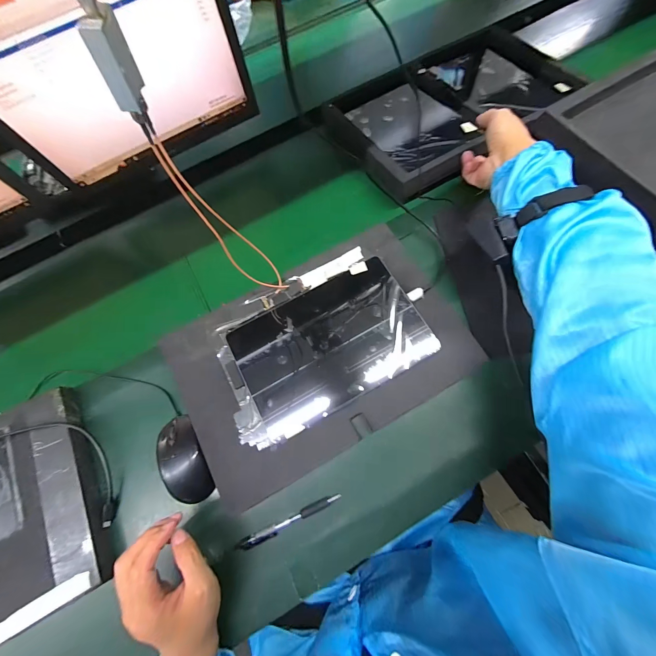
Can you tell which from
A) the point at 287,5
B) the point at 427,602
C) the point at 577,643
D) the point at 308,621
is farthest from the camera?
the point at 287,5

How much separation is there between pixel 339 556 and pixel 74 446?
1.226 feet

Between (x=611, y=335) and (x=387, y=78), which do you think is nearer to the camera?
(x=611, y=335)

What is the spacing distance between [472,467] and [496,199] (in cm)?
35.2

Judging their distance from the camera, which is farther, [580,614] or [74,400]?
[74,400]

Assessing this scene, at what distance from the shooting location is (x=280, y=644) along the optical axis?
17.03 inches

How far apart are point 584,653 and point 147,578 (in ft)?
1.099

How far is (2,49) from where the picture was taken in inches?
12.70

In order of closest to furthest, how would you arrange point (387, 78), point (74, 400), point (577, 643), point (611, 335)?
1. point (577, 643)
2. point (611, 335)
3. point (74, 400)
4. point (387, 78)

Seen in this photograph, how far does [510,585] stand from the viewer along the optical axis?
20.6cm

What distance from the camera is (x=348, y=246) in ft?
1.440

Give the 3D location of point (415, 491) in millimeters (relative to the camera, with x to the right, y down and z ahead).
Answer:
(114, 210, 359)

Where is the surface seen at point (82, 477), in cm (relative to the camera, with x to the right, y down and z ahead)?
(-32.1, 19.5, 36.2)

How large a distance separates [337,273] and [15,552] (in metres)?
0.528

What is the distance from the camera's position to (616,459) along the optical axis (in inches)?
7.92

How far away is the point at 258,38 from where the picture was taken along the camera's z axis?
0.717m

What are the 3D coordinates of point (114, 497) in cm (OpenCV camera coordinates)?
(-27.9, 22.2, 36.5)

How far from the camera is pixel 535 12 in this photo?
2.018 ft

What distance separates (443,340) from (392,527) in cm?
25.0

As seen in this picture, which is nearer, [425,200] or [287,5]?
[425,200]

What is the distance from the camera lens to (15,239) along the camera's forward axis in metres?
0.551

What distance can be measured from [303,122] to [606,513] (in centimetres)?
72.2

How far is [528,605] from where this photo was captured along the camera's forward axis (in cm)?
18.9
